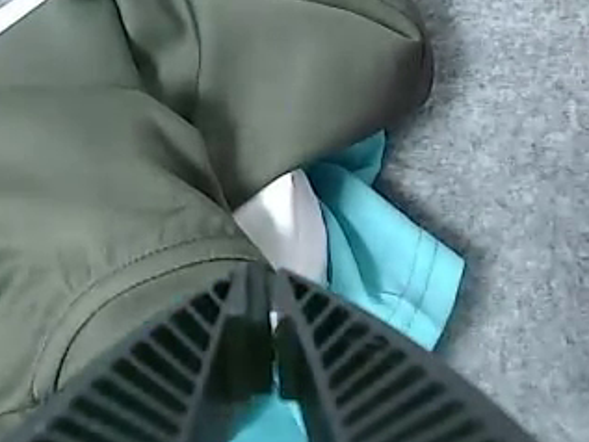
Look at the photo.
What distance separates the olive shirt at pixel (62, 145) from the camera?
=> About 25.7 cm from the camera.
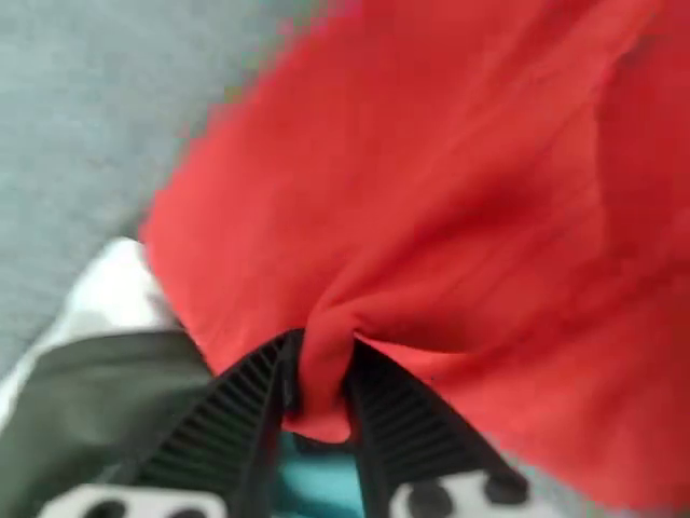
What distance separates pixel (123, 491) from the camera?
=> About 7.4 cm from the camera.
